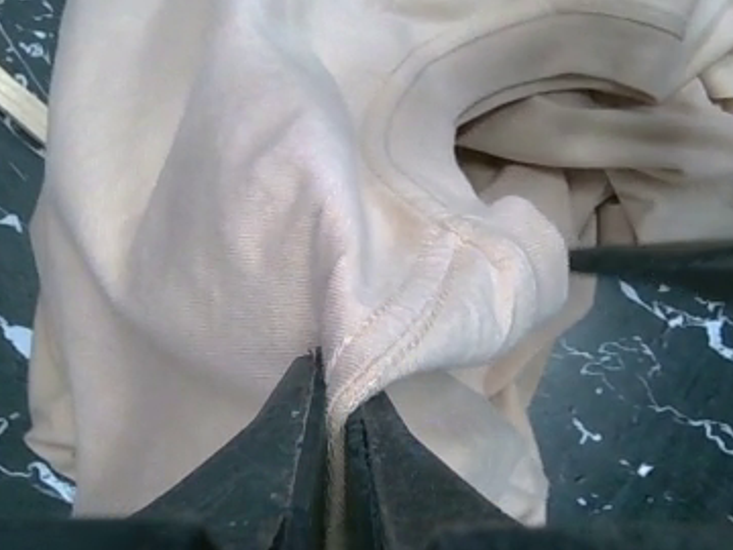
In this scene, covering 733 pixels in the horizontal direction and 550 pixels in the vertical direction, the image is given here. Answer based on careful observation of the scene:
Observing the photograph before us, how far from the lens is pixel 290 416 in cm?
11.0

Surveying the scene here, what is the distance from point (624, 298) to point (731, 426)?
82 mm

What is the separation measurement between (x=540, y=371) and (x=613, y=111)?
4.71 inches

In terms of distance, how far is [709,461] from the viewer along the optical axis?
38.0 centimetres

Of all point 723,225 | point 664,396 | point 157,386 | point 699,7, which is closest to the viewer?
point 157,386

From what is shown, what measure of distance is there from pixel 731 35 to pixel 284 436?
0.299 metres

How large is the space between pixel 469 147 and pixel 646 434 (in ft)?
0.530

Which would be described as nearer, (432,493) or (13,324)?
(432,493)

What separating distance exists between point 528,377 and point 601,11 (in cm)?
15.6

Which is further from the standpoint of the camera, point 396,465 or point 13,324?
point 13,324

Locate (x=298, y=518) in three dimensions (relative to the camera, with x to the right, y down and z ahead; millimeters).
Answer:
(-7, 24, 77)

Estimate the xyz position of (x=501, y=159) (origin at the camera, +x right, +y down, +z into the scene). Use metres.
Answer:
(0.055, -0.047, 0.329)

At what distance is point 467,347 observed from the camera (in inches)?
5.69

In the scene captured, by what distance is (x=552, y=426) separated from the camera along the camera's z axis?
0.366 m

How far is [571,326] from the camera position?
1.219ft

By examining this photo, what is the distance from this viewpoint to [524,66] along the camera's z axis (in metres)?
0.296

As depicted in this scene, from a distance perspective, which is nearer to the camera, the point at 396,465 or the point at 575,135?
the point at 396,465

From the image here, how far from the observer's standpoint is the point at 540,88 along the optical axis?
0.307 meters

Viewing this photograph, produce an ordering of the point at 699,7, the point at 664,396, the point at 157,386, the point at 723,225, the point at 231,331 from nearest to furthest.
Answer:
the point at 231,331 → the point at 157,386 → the point at 699,7 → the point at 723,225 → the point at 664,396

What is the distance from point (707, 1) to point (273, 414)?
27.1cm

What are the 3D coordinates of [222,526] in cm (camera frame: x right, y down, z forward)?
(-1.3, 2.3, 7.3)

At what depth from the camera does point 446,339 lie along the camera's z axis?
14.0 centimetres

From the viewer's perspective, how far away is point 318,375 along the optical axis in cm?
13.1
